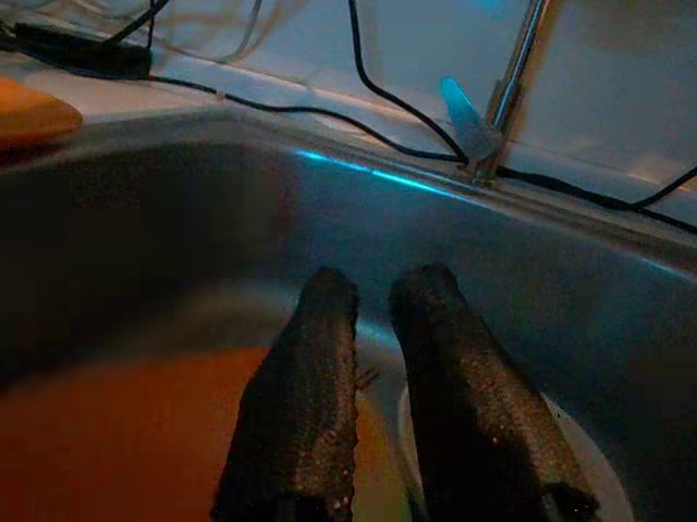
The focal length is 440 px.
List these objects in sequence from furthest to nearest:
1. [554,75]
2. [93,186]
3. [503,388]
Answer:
[554,75] > [93,186] > [503,388]

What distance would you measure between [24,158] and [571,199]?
16.82 inches

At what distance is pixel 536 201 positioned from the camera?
37.5cm

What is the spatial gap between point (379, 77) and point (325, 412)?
17.37 inches

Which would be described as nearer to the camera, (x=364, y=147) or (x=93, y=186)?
(x=93, y=186)

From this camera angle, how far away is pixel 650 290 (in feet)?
1.065

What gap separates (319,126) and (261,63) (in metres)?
0.107

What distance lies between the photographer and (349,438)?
61mm

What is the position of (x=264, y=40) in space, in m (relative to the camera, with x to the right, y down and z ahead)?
(-0.091, -0.237, 0.477)

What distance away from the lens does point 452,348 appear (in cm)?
6.9

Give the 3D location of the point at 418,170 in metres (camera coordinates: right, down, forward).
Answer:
(0.065, -0.077, 0.394)

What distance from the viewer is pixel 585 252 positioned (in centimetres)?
34.5

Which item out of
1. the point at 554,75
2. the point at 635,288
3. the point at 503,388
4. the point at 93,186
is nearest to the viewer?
the point at 503,388

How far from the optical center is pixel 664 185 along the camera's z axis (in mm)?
395

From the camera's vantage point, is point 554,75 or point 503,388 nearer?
point 503,388

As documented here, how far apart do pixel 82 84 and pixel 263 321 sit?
298 mm

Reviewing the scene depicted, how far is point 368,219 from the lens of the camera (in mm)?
399

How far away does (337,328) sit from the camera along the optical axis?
0.250ft

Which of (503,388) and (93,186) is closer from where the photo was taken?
(503,388)

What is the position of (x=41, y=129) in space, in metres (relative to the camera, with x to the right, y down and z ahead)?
(-0.177, -0.073, 0.252)

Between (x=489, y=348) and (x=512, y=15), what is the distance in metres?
0.404

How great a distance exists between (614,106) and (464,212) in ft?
0.566

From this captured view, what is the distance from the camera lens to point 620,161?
40.6 cm
